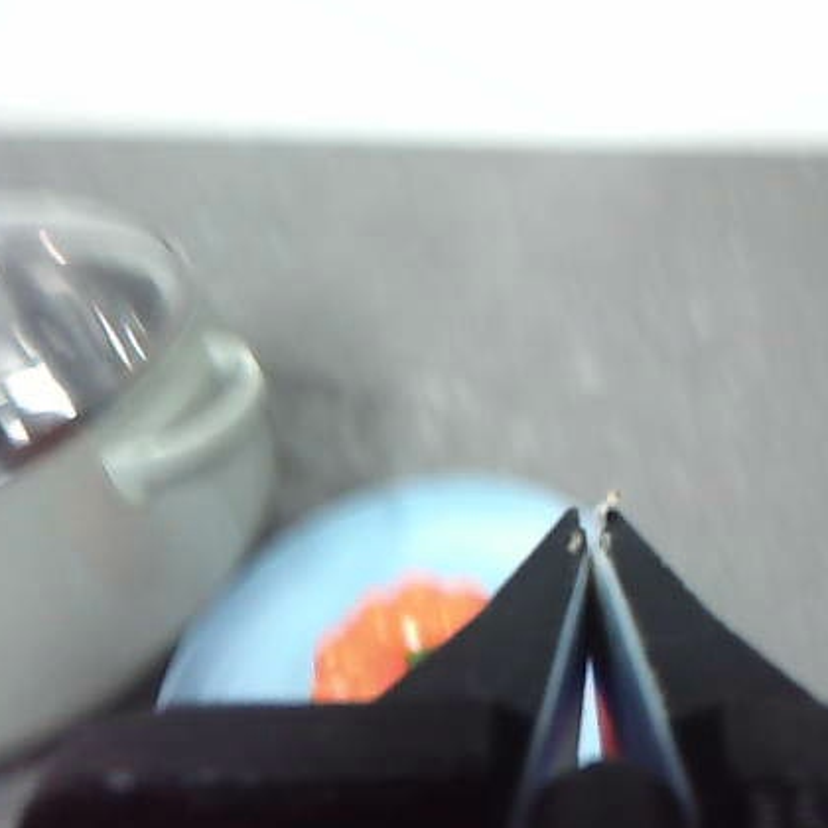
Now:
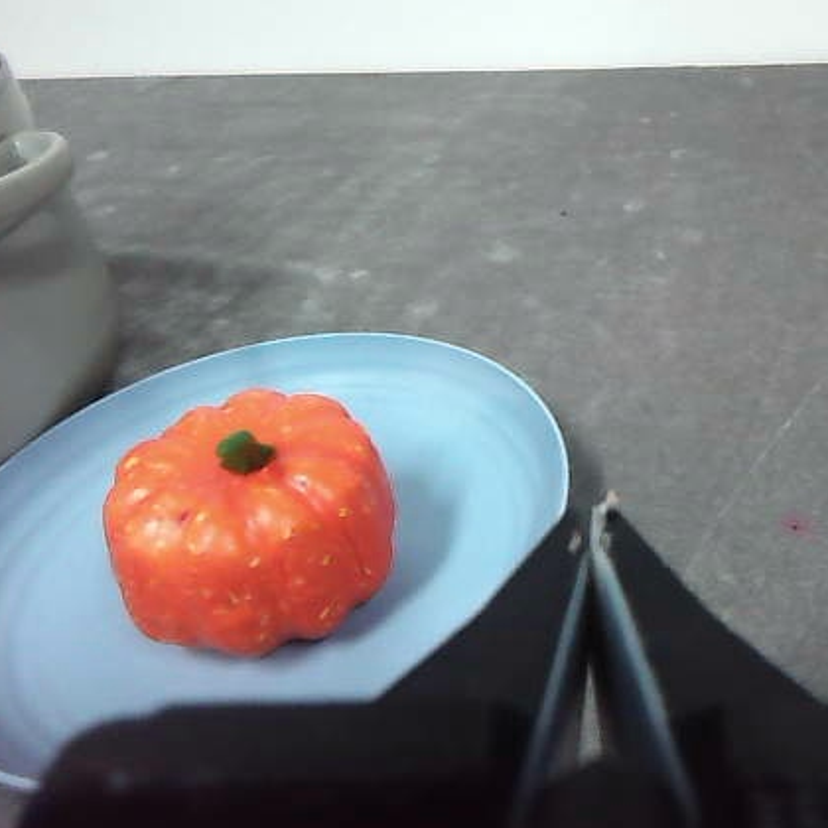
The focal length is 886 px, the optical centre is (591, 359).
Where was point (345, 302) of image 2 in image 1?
[456, 427]
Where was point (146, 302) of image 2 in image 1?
[285, 421]
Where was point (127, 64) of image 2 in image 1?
[231, 133]
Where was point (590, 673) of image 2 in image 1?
on the gripper
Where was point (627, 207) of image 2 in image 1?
[699, 324]
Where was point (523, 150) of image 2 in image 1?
[601, 250]
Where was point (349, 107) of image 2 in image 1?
[439, 191]
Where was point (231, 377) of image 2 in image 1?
[373, 522]
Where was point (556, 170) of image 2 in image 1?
[633, 276]
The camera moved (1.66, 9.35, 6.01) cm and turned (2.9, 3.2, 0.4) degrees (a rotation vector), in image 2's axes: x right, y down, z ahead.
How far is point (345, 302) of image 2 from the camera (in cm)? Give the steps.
Match in image 1: (456, 427)
Lens distortion: small
Corrected for the turn = (456, 427) rotated by (-2.9, -3.2, -0.4) degrees = (405, 474)
Disparity in y = 474 - 302 = 172 px
Pixels from centre = 474 - 359 = 115 px
Depth = (focal length · move down - pixels from centre · move ahead) / disparity = (886 · 9.35 - 115 · 6.01) / 172 = (8284.1 - 691.15) / 172 = 7592.95 / 172 = 44.1 cm
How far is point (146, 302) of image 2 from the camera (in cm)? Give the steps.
Match in image 1: (285, 421)
Lens distortion: small
Corrected for the turn = (285, 421) rotated by (-2.9, -3.2, -0.4) degrees = (227, 470)
Disparity in y = 470 - 302 = 168 px
Pixels from centre = 470 - 359 = 111 px
Depth = (focal length · move down - pixels from centre · move ahead) / disparity = (886 · 9.35 - 111 · 6.01) / 168 = (8284.1 - 667.11) / 168 = 7616.99 / 168 = 45.3 cm
